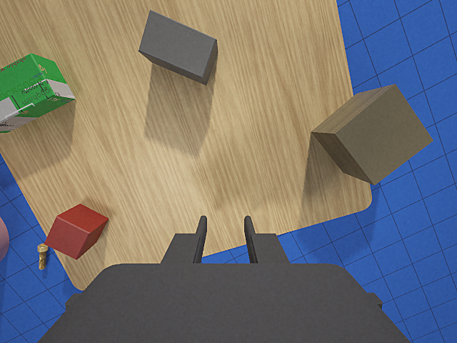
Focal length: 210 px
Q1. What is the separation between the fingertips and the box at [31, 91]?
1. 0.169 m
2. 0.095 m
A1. 1

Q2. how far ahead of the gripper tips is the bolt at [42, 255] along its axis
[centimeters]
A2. 2.6 cm

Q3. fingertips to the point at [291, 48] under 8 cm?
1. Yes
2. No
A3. 2

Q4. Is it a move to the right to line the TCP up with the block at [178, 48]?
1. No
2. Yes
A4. 1

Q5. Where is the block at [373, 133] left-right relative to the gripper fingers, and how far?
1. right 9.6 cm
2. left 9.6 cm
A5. 1

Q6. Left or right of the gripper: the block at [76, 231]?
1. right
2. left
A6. 2

